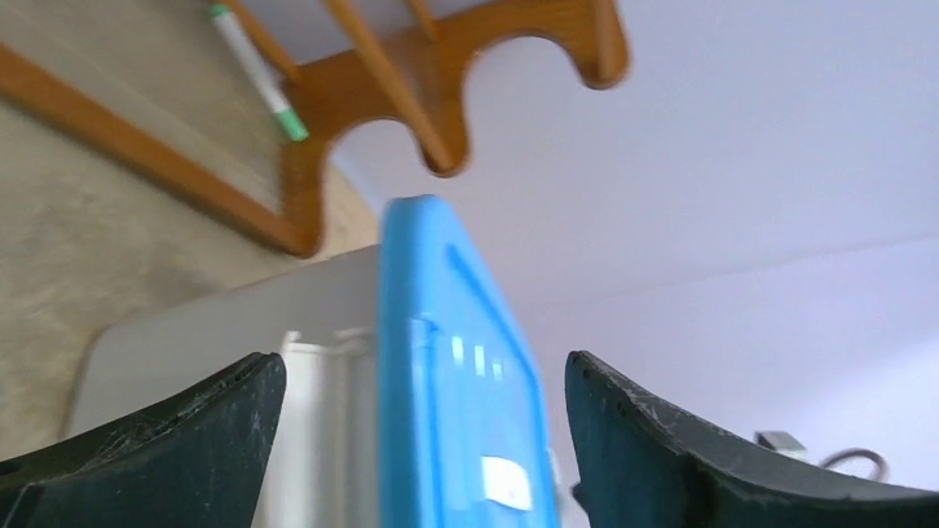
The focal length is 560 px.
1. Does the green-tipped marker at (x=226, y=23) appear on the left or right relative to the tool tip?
left
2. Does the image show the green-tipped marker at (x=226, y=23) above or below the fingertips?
above
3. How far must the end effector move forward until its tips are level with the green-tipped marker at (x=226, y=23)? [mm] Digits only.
330
